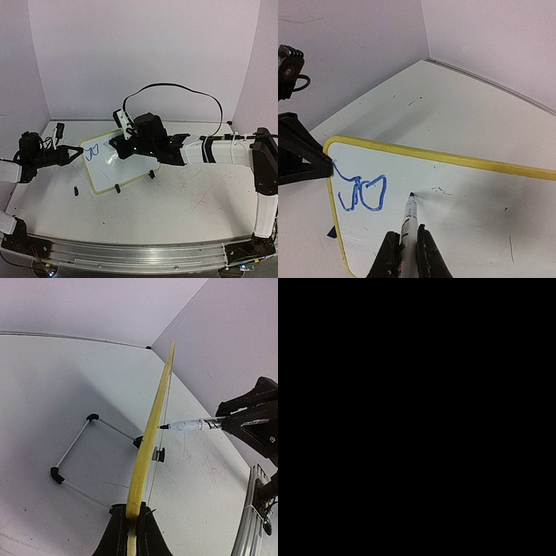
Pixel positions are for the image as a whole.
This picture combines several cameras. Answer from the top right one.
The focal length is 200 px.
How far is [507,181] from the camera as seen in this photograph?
0.12m

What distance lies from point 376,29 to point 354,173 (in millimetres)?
493

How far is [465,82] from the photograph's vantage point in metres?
0.54

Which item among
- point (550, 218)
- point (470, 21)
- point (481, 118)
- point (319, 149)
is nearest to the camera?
point (550, 218)

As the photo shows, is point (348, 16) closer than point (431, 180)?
No

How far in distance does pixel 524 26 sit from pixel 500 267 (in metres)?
0.47

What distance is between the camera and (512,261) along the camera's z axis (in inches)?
5.43

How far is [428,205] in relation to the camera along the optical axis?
15.1 cm

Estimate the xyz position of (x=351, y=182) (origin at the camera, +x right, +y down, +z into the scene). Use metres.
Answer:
(-0.060, 0.040, 0.174)

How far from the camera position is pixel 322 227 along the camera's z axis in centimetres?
30.8

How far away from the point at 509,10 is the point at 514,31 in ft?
0.17

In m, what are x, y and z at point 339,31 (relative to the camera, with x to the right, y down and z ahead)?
(-0.199, -0.282, 0.444)

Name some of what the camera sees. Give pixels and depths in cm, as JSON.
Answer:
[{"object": "marker", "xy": [408, 216], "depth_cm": 11.4}]

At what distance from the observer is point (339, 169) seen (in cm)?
17.5

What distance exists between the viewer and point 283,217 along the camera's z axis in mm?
327

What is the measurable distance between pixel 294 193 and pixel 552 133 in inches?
22.77

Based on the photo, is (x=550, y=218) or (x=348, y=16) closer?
(x=550, y=218)

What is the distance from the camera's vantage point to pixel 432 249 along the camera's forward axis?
7.4 centimetres
